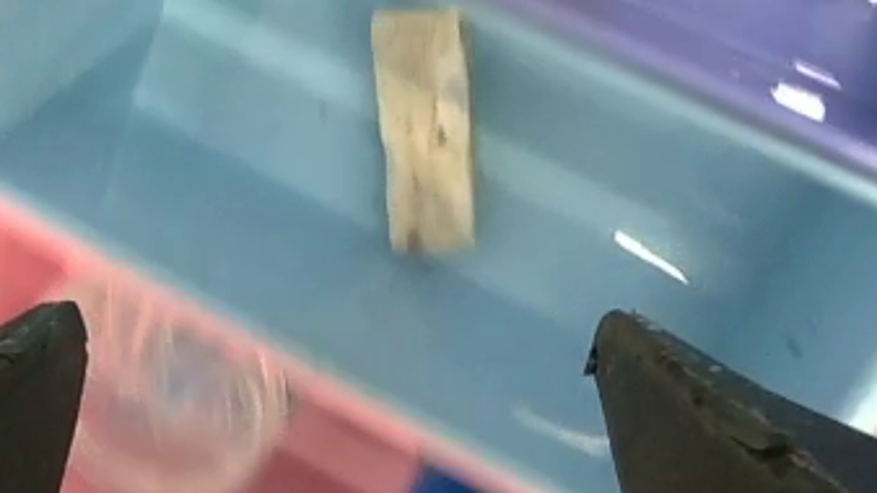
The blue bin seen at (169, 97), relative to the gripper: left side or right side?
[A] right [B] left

[B]

